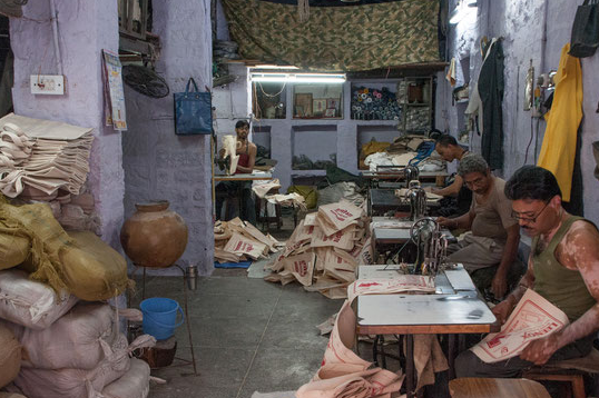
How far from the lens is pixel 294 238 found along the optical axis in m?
6.87

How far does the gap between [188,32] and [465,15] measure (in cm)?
445

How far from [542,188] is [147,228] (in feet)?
8.51

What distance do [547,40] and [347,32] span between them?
233 inches

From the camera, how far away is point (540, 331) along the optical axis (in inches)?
107

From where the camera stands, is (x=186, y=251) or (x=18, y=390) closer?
(x=18, y=390)

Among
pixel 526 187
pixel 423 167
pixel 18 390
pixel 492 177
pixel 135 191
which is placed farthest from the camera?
pixel 423 167

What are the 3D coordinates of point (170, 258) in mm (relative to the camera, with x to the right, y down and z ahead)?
(-942, 436, 4139)

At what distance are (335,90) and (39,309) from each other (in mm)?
10786

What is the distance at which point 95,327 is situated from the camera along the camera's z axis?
11.1 feet

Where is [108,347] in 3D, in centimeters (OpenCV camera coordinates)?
(-117, 91, 345)

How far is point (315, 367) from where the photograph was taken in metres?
4.33

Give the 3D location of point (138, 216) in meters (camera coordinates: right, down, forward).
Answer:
(-1.17, 0.13, 4.10)

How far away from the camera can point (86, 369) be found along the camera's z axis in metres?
3.35

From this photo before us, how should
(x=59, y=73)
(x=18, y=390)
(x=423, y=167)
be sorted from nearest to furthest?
(x=18, y=390) < (x=59, y=73) < (x=423, y=167)

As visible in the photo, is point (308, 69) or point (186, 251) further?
point (308, 69)

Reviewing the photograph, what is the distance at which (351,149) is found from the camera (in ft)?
42.3

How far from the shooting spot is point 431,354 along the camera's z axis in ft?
9.68

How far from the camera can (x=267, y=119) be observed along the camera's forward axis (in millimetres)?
12762

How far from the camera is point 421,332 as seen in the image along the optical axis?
2595 mm

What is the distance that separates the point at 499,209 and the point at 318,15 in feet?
23.0

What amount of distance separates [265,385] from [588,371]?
2.14m

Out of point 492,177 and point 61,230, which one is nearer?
point 61,230
